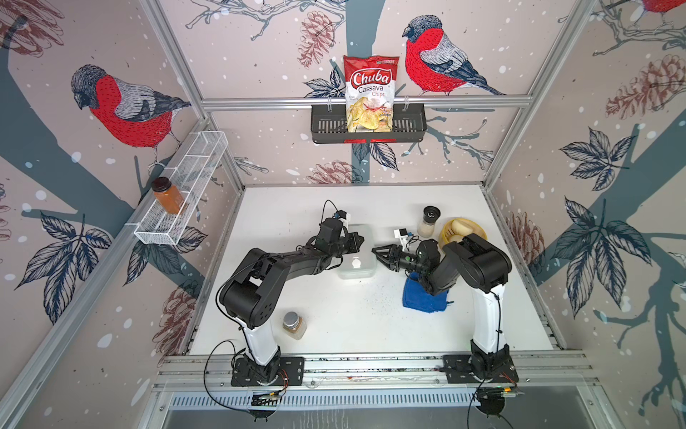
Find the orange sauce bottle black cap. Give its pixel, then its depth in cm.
(167, 196), 67.3 cm
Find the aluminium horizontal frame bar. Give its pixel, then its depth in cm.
(207, 103), 94.2 cm
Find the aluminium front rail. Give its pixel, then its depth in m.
(213, 370), 0.761 m
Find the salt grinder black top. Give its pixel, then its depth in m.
(431, 214), 0.977 m
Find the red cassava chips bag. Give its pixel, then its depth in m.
(369, 81), 0.865 m
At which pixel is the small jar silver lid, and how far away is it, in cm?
(291, 320), 74.0 cm
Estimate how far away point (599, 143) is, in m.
0.71
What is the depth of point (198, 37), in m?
0.79
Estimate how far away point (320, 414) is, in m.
0.69
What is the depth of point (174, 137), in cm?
84.1
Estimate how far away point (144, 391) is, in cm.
70.0
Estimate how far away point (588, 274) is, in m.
0.76
